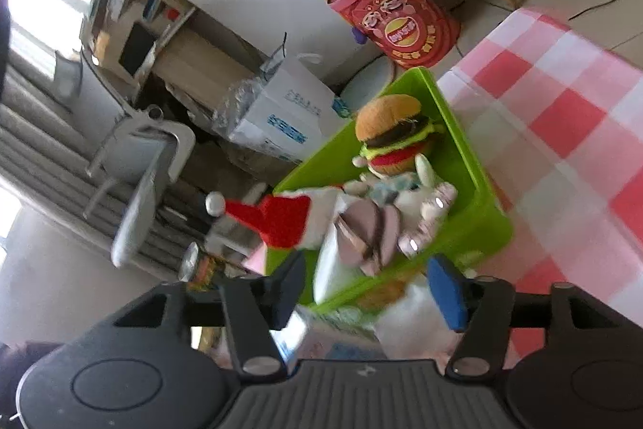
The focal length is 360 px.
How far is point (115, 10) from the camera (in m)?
1.114
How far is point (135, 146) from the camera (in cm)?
108.5
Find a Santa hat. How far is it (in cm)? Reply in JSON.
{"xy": [287, 220], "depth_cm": 32.6}
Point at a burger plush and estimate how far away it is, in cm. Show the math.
Position in the image: (393, 129)
Opposite edges: (368, 168), (416, 98)
Size in pixels = sqrt((416 - 368)**2 + (168 - 98)**2) = 85 px
Actual size ~ 8.1 cm
Distance from the camera = focal length * actual size / size in pixels = 360 * 8.1 / 85 = 34.3 cm
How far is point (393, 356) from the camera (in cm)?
23.0
